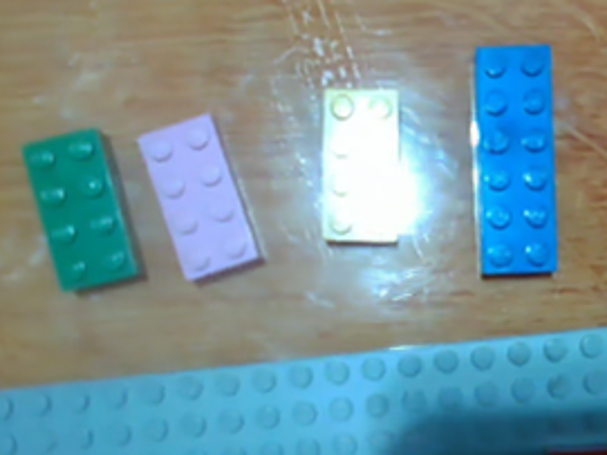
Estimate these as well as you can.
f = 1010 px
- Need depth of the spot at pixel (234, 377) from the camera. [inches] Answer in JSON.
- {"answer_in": 8.7}
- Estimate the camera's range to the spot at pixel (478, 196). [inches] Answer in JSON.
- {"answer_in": 8.6}
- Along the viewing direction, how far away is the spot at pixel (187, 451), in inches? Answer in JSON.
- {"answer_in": 8.7}
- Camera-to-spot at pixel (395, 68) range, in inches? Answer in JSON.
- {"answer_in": 8.9}
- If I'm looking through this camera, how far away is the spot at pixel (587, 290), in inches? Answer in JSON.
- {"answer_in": 8.6}
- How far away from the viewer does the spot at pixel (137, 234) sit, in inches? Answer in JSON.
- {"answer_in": 9.0}
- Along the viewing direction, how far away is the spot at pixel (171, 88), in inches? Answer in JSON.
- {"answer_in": 9.1}
